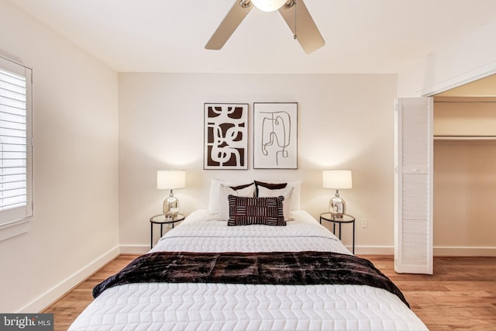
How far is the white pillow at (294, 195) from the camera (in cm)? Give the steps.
Opposite edges: (294, 180), (297, 210)
Real size ≈ 38.6 cm
Size in pixels = √((297 - 294)² + (210 - 180)²) = 30 px
Focal length ≈ 240 px
Depth = focal length × real size / size in pixels = 240 × 38.6 / 30 = 308.8 cm
